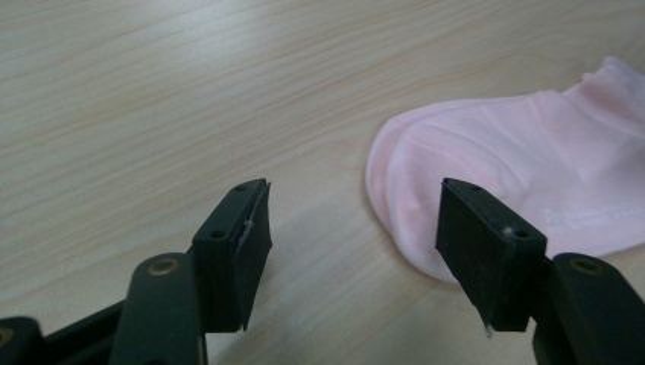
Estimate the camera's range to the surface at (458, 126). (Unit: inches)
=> roughly 6.3 inches
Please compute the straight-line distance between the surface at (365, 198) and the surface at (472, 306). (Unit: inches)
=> roughly 2.3 inches
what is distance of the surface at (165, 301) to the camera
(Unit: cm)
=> roughly 5.8 centimetres
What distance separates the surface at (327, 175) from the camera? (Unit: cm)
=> roughly 14.3 centimetres
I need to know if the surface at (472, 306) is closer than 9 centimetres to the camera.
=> no
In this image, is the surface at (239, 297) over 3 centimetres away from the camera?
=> yes
